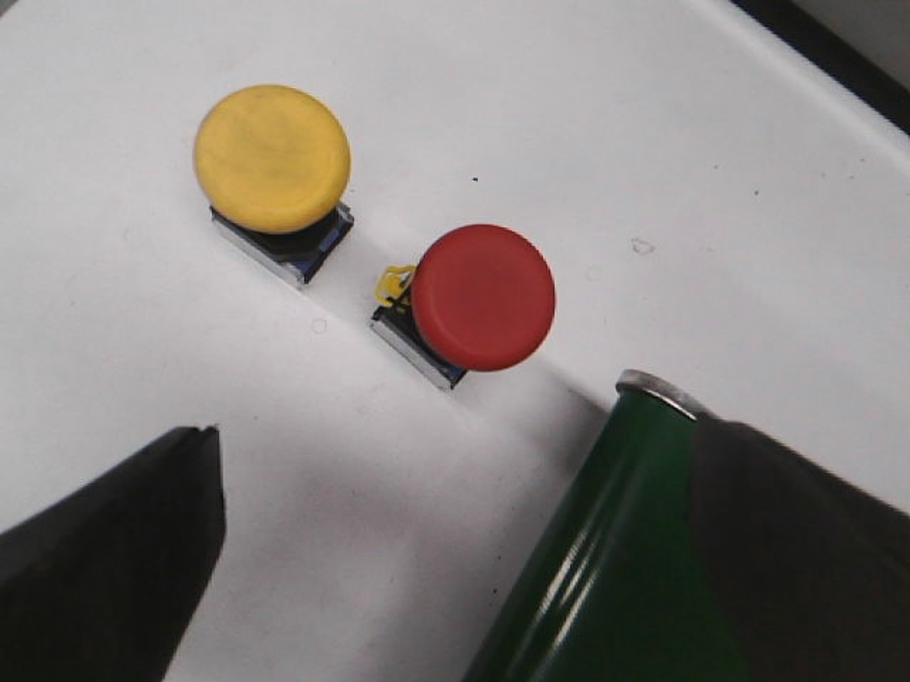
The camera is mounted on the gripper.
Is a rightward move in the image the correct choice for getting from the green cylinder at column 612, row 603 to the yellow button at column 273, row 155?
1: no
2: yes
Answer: 1
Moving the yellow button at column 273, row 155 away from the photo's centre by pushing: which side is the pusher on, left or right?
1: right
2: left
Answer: 1
